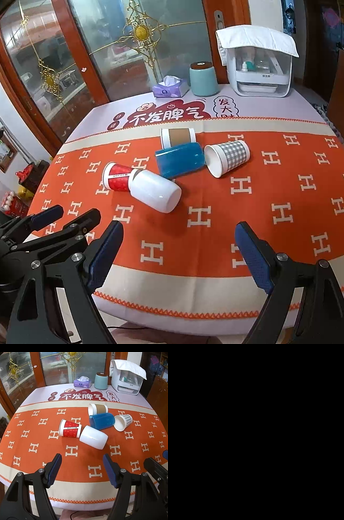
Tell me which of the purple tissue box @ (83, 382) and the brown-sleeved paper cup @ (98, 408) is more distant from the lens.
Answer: The purple tissue box.
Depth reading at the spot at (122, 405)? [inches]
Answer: ~18.2 in.
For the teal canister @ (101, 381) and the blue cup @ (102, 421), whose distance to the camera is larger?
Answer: The teal canister.
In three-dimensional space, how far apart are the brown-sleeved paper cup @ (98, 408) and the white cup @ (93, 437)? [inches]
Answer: ~6.0 in.
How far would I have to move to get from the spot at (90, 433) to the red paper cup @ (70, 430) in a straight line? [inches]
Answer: ~2.9 in.
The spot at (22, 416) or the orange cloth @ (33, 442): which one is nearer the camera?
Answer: The orange cloth @ (33, 442).
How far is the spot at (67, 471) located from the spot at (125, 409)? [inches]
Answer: ~18.6 in.
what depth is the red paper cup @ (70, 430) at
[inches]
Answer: ~11.3 in.
